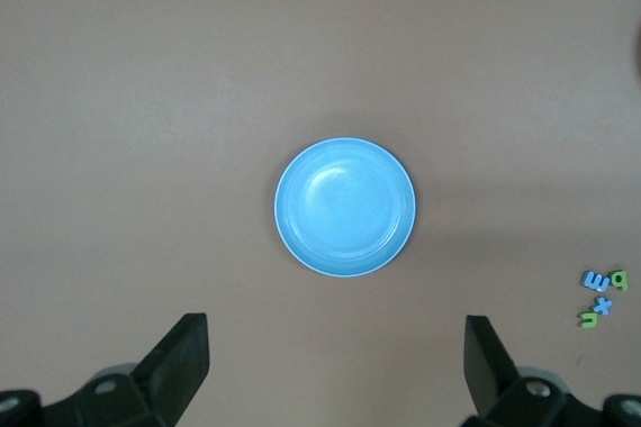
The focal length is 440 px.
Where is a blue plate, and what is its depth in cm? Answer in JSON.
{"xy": [344, 206], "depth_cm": 63.9}
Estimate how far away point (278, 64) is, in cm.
62.8
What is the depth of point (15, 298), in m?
0.63
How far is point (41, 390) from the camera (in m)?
0.64
